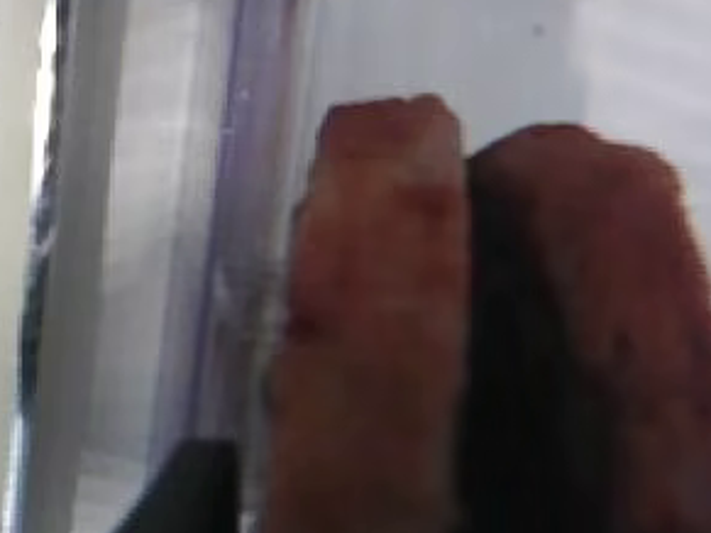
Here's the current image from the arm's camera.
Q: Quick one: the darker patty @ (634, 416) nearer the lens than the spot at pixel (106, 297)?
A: yes
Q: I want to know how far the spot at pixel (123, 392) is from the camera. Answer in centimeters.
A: 17.2 cm
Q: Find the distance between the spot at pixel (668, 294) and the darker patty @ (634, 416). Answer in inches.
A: 0.5 in
